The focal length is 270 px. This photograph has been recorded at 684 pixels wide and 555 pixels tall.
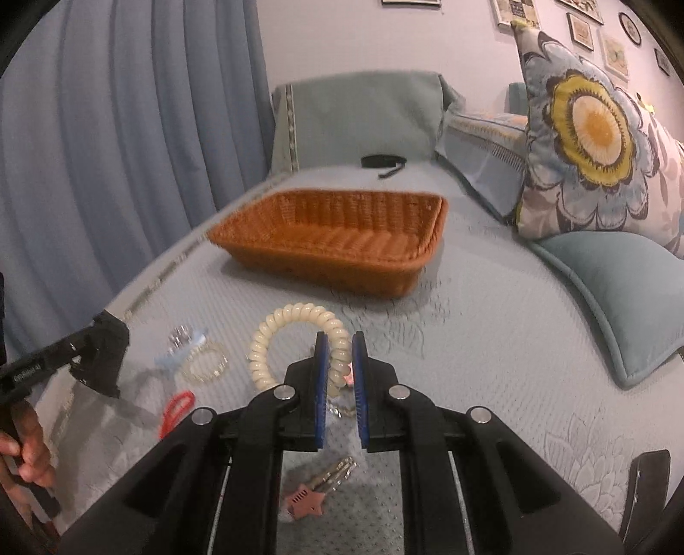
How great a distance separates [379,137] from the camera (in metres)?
1.011

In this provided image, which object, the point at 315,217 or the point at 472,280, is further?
the point at 315,217

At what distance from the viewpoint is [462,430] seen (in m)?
0.064

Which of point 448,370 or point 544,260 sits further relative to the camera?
point 544,260

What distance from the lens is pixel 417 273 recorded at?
0.253 m

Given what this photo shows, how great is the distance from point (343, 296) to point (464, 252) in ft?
0.613

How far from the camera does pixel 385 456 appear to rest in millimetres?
142

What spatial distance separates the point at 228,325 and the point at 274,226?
209 millimetres

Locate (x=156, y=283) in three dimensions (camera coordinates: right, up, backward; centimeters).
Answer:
(-31.7, -1.1, -37.4)

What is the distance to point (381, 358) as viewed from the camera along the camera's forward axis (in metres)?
0.211

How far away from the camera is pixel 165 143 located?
550 mm

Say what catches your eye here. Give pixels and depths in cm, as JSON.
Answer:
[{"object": "orange wicker basket", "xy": [342, 239], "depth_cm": 37.0}]

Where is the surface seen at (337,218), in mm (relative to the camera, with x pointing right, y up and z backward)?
(-7, 93, -411)

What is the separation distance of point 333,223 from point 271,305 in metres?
0.186

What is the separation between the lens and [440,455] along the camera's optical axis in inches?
1.97

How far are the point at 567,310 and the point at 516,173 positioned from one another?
29.7cm

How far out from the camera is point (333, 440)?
6.15 inches

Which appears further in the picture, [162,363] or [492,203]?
[492,203]
